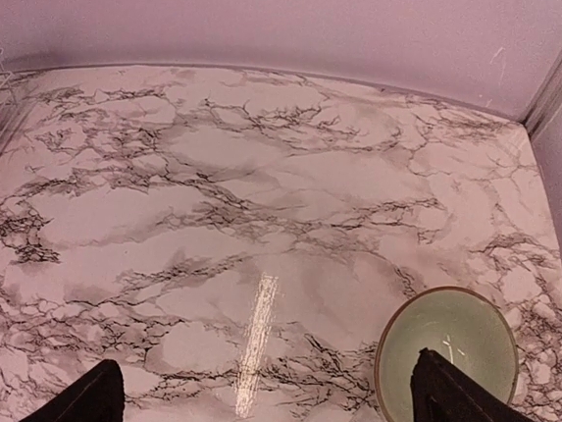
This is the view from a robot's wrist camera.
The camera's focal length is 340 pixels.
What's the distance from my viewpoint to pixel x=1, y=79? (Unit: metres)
roughly 0.469 m

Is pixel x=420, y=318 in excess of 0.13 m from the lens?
yes

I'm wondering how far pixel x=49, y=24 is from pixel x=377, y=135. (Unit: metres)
roughly 0.549 m

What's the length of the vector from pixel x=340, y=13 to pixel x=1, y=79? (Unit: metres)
roughly 0.631 m

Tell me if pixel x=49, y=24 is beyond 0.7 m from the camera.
no

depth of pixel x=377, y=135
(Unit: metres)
roughly 0.386 m

